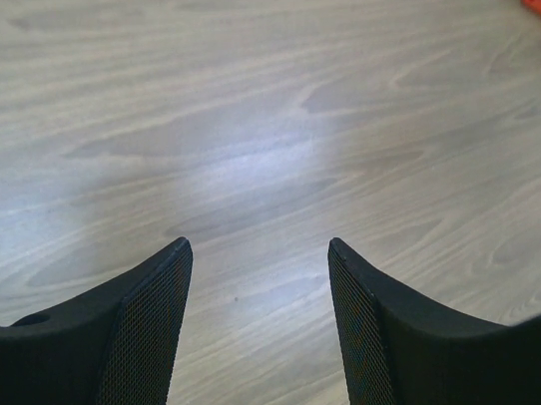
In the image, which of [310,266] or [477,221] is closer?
[310,266]

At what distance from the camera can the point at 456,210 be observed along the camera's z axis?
15.96 inches

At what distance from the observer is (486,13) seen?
1.402ft

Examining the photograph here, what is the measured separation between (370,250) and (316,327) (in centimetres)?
8.6

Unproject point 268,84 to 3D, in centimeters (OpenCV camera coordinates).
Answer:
(-0.2, -9.9, 32.7)

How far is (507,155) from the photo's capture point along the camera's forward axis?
43.7cm

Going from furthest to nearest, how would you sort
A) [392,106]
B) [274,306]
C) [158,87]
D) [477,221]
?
[477,221] > [392,106] > [274,306] > [158,87]

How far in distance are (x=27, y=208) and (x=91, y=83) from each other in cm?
9.7

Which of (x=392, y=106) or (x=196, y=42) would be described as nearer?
(x=196, y=42)

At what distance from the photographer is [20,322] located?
0.08m

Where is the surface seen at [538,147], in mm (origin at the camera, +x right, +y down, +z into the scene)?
(320, -66, 458)

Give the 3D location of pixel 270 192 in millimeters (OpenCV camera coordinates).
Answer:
(1, -9, 327)

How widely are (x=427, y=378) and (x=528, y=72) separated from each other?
0.52 meters

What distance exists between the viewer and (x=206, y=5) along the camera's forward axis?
30.8 centimetres

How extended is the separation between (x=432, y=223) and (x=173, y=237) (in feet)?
0.84

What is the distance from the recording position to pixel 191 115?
30.3 centimetres

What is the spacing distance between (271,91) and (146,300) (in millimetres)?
261

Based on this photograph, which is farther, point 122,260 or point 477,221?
point 477,221

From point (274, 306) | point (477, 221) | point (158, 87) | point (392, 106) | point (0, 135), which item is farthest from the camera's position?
point (477, 221)

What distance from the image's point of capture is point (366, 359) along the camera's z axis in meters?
0.09

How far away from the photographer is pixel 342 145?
1.162 feet

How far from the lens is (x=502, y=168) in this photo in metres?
0.43
